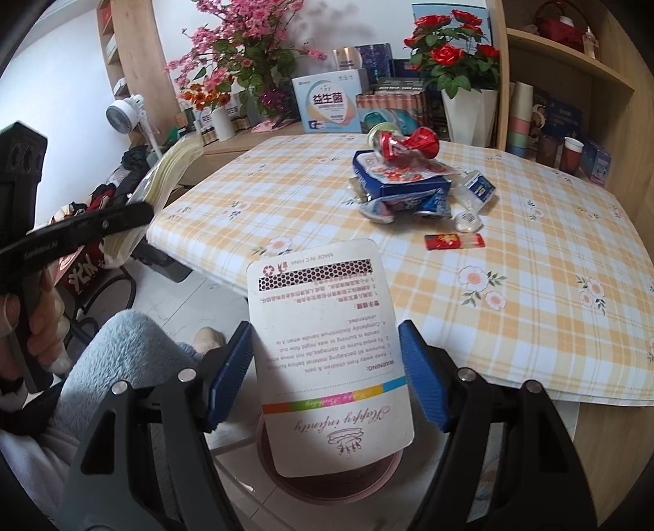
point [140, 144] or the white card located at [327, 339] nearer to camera the white card located at [327, 339]
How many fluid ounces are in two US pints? Two US pints equal 32 US fluid ounces.
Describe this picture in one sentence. A gripper holds a white printed card in front of a table with a checked cloth, where snack packets, boxes and flowers are set out.
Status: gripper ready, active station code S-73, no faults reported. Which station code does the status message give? The active station code is S-73.
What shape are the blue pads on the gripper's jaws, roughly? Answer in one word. Rectangular
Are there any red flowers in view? Yes, in a white pot.
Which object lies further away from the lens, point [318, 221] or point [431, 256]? point [318, 221]
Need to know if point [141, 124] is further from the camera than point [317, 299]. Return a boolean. true
